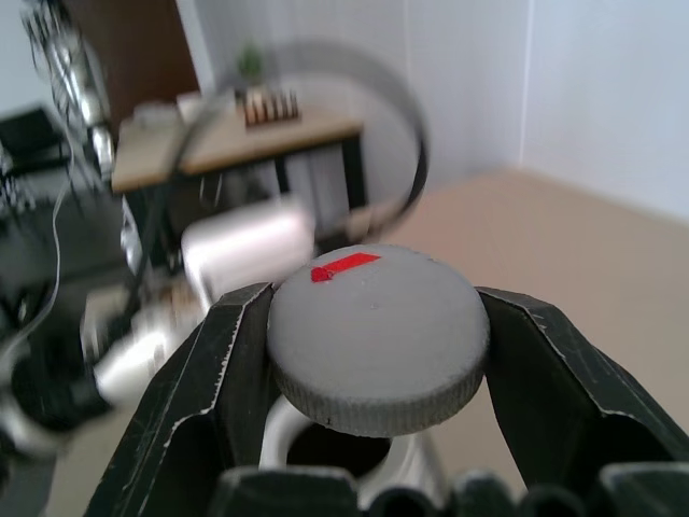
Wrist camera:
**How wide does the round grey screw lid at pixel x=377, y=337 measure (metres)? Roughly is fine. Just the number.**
0.04

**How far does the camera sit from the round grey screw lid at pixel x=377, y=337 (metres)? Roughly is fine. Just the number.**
0.09

